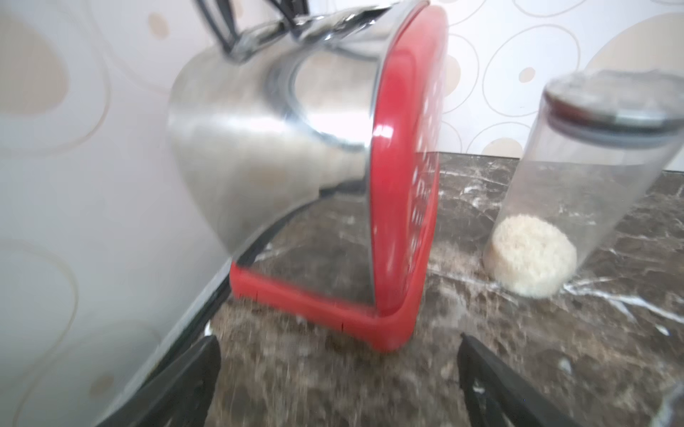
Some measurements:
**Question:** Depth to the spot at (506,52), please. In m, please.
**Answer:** 0.311 metres

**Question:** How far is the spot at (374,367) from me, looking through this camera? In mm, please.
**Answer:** 190 millimetres

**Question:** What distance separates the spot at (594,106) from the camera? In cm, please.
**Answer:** 12.1 centimetres

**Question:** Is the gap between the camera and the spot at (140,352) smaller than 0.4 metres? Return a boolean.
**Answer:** true

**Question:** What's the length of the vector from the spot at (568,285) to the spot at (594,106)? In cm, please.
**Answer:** 16.2 centimetres

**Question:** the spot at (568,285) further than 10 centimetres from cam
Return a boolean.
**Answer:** true

